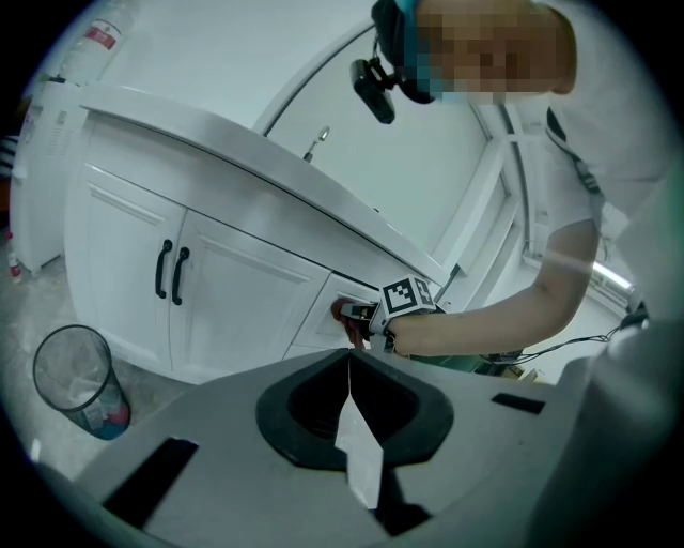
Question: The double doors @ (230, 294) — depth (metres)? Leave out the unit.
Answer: 0.279

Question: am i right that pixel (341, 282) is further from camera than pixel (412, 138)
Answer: nope

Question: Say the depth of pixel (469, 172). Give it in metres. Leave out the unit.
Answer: 1.190

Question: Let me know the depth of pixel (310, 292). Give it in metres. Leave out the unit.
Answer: 0.346

